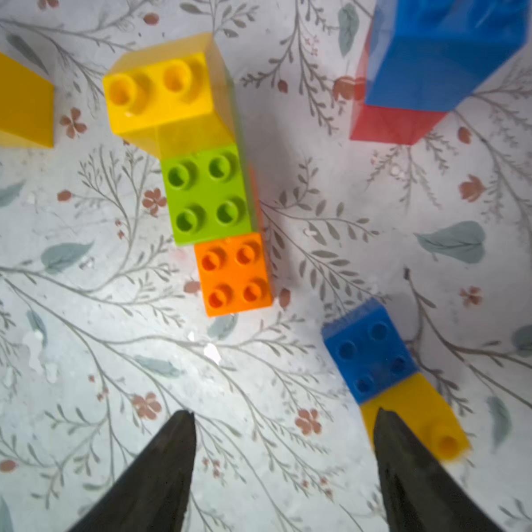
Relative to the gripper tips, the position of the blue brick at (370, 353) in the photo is higher.
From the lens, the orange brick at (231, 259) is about 14 cm away.
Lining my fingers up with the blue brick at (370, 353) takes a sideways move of 4 cm right.
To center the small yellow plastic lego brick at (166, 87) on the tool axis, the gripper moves 4 cm left and 9 cm up.
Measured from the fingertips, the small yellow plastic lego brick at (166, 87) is 10 cm away.
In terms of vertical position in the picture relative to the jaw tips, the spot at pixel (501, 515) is further down.
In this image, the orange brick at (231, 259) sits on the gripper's left.
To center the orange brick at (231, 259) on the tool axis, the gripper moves 3 cm left and 3 cm up.
